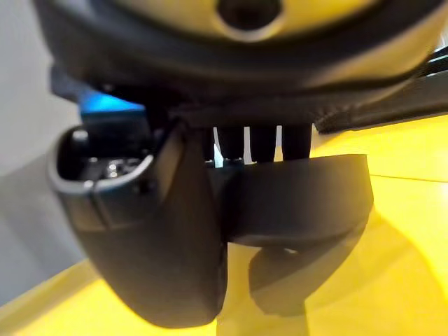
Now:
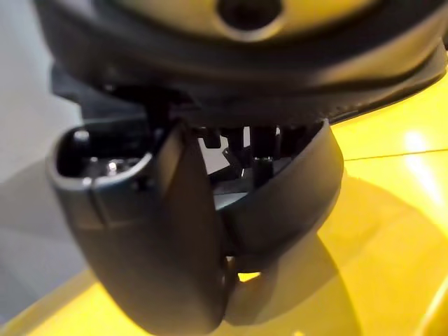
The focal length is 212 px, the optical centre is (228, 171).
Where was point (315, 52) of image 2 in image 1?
on the gripper
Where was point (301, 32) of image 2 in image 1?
on the gripper
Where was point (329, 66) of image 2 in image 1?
on the gripper
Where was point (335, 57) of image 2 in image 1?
on the gripper
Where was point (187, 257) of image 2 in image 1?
on the gripper
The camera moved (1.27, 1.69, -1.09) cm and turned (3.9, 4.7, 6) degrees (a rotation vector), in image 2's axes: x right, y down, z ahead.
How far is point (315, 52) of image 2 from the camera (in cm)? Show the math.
Match in image 1: it moves with the camera, so can't triangulate
Depth ≈ 4.2 cm
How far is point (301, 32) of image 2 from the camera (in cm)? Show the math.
Match in image 1: it moves with the camera, so can't triangulate
Depth ≈ 4.0 cm
